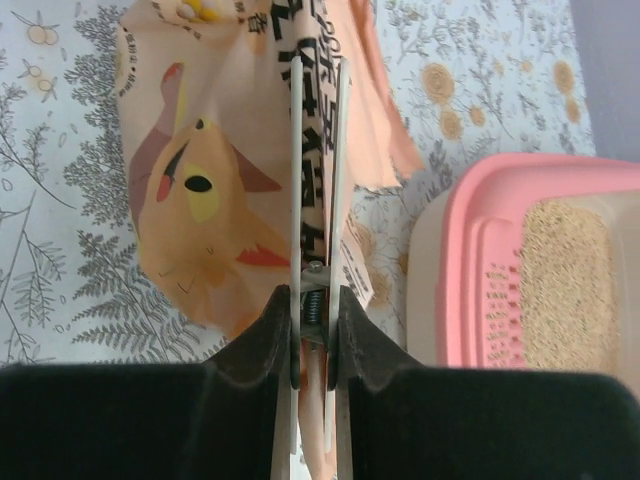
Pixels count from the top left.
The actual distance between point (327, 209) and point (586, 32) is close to 54.6 centimetres.
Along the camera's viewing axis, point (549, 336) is 38.7 centimetres out.
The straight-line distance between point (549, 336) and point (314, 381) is 35.1 centimetres.
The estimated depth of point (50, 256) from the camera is 22.7 centimetres.
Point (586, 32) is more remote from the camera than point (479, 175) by 21.4 centimetres.
